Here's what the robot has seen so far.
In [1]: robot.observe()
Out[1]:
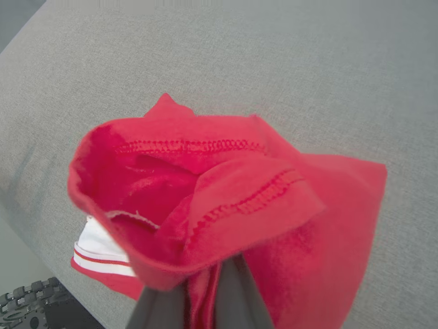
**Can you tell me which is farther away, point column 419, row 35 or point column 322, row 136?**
Point column 419, row 35.

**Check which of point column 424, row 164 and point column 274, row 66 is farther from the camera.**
Point column 274, row 66.

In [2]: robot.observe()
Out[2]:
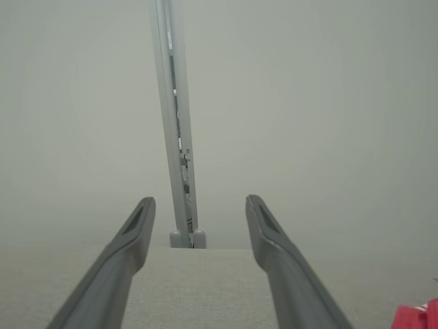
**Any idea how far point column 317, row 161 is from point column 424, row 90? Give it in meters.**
0.276 metres.

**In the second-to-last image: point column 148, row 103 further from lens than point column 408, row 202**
Yes.

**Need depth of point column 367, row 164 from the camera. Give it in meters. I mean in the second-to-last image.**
0.195 metres.

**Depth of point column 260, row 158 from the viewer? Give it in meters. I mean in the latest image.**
0.613 metres.

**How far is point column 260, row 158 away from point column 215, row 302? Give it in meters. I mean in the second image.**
0.384 metres.

